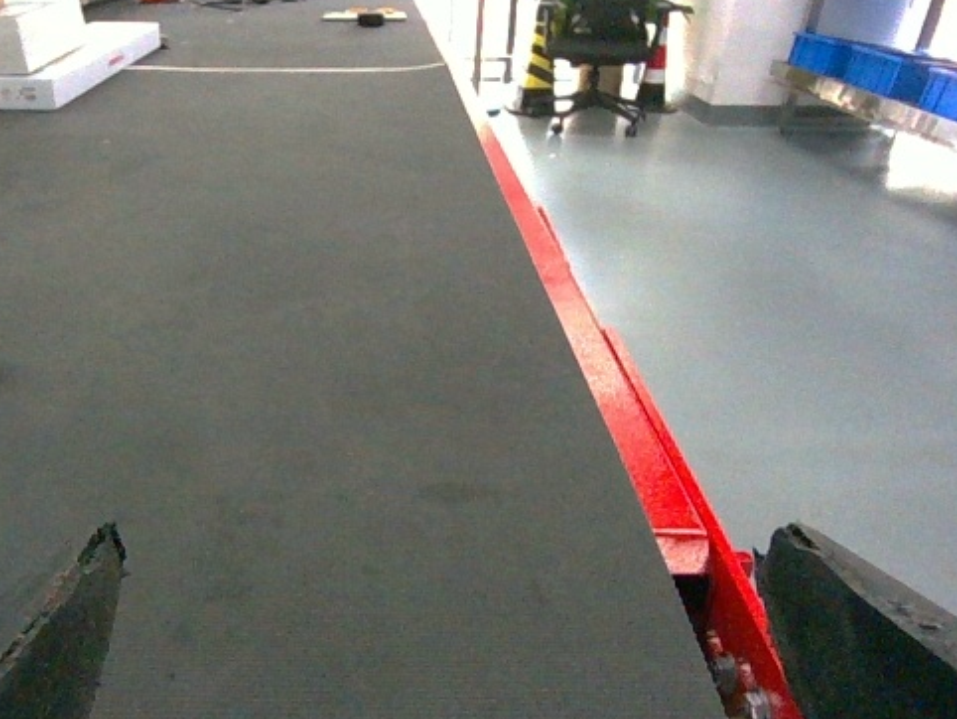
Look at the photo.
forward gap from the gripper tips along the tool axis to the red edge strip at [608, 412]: 35.9 cm.
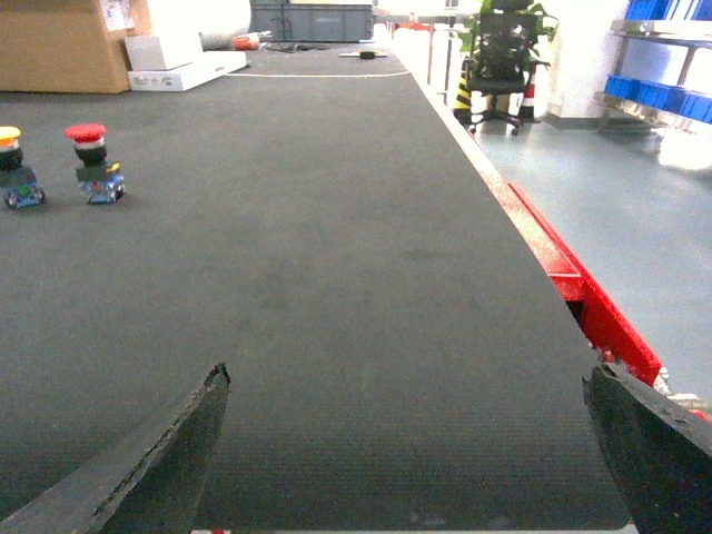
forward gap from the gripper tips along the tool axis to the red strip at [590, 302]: 23.1 cm.
